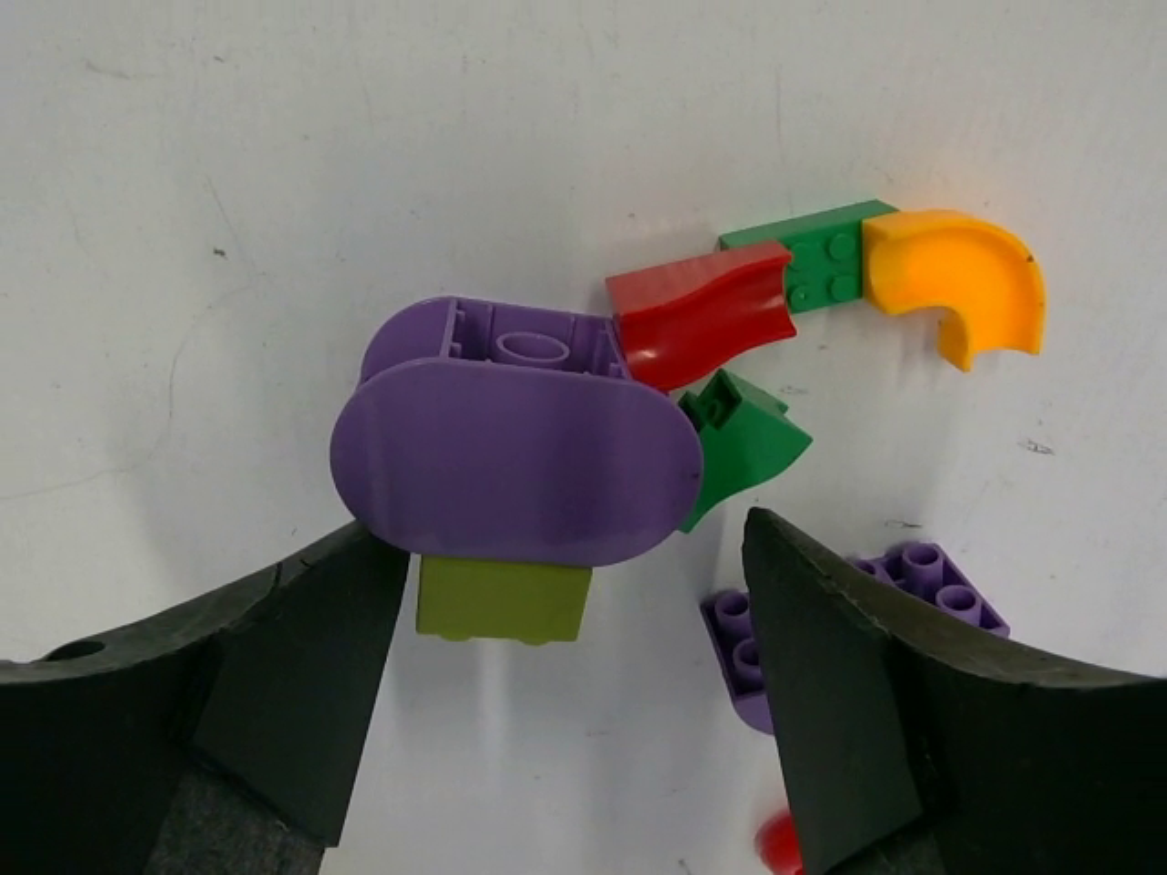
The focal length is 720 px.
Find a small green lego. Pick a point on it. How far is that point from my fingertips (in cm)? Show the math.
Where the fingertips would meet: at (572, 522), depth ~ 14.9 cm
Small green lego: at (825, 241), depth ~ 12.7 cm
Forward = object depth - fingertip depth = 12.7 - 14.9 = -2.2 cm
Right of the fingertips ~ 4.6 cm
Down from the fingertips ~ -5.3 cm
Total distance = sqrt(forward**2 + right**2 + down**2) = sqrt((-2.2)**2 + 4.6**2 + (-5.3)**2) = 7.4 cm
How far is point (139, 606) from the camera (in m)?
0.164
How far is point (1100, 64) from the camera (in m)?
0.129
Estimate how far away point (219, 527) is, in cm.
15.6
